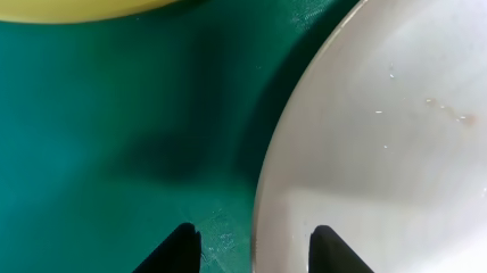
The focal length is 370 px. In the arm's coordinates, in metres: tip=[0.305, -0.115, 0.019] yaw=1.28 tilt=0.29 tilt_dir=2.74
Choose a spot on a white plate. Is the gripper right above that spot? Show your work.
White plate: at (436, 134)
Going straight down, the gripper lands at: (250, 215)
Error right in the picture ≈ 0.055 m
Error up in the picture ≈ 0.026 m
Picture right, in the arm's axes = (cos(yaw), sin(yaw)) = (cos(1.28), sin(1.28)) = (0.287, 0.958)
Picture up, in the arm's axes = (-sin(yaw), cos(yaw)) = (-0.958, 0.287)
Move = error right × picture right + error up × picture up = 0.055 × (0.287, 0.958) + 0.026 × (-0.958, 0.287) = (-0.009, 0.060) m
Target = tip + move = (0.305, -0.115) + (-0.009, 0.060) = (0.296, -0.055) m
Distance to move = √((-0.009)² + 0.060²) = 0.061 m
Lined up (within 0.02 m)? 0.061 ≥ 0.02, so no
